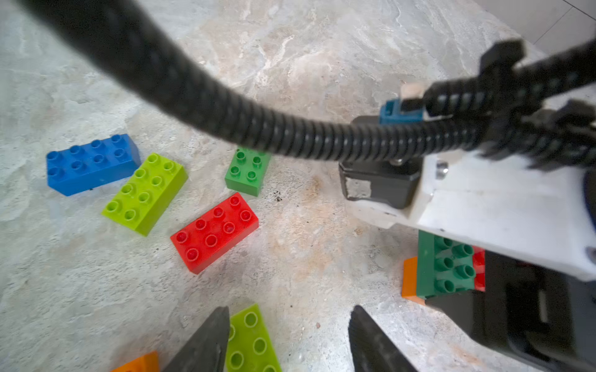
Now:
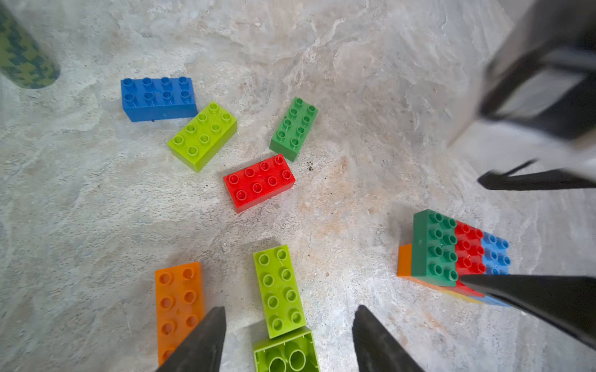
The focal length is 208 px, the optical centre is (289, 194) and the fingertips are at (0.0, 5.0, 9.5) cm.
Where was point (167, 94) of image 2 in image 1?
[99, 158]
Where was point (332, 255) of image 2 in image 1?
[320, 298]
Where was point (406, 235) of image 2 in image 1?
[407, 250]
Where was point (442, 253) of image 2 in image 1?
[453, 266]
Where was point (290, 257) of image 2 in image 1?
[263, 318]
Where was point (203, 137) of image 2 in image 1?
[142, 196]
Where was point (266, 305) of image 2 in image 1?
out of view
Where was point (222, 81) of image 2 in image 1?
[168, 128]
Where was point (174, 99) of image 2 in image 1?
[109, 161]
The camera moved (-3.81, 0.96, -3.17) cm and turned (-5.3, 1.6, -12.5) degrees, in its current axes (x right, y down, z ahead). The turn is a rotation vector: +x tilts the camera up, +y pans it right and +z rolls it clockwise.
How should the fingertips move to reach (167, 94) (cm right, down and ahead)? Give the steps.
Match in image 1: (99, 158)
Lens distortion: small
Without the rotation = (99, 158) rotated by (5.3, -1.6, 12.5) degrees = (97, 93)
Disparity in x = 97 − 167 = -70 px
Pixels from centre = 97 − 289 = -192 px
Depth = (focal length × move right − pixels from centre × move ahead) ÷ disparity = (208 × (-3.81) − (-192) × (-3.17)) ÷ (-70) = (-792.48 − 608.64) ÷ (-70) = -1401.12 ÷ (-70) = 20.0 cm
Right of the camera ≈ -11.7 cm
Down from the camera ≈ -9.0 cm
Offset = (right, down, depth) − fingertips = (-11.7, -9.0, 20.0) − (0.0, 5.0, 9.5) = (-11.7, -14.0, 10.5) cm
Between the fingers? no
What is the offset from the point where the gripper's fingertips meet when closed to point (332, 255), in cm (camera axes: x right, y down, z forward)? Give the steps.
Match in image 1: (320, 298)
Lens distortion: small
Without the rotation = (320, 298) rotated by (5.3, -1.6, 12.5) degrees = (293, 278)
Disparity in x = 293 − 332 = -39 px
Pixels from centre = 293 − 289 = 4 px
Depth = (focal length × move right − pixels from centre × move ahead) ÷ disparity = (208 × (-3.81) − 4 × (-3.17)) ÷ (-39) = (-792.48 − (-12.68)) ÷ (-39) = -779.8 ÷ (-39) = 20.0 cm
Right of the camera ≈ 4.1 cm
Down from the camera ≈ 5.5 cm
Offset = (right, down, depth) − fingertips = (4.1, 5.5, 20.0) − (0.0, 5.0, 9.5) = (4.1, 0.5, 10.5) cm
Between the fingers? no
